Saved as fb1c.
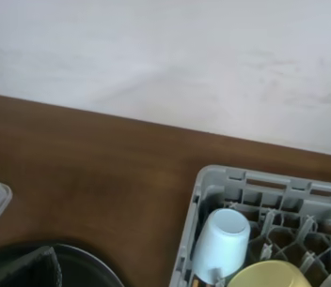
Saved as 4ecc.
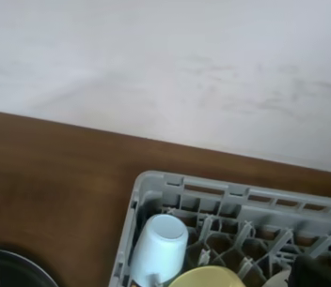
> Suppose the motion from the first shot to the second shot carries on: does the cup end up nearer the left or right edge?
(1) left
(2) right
1
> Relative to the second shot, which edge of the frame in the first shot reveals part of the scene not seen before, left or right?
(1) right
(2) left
2
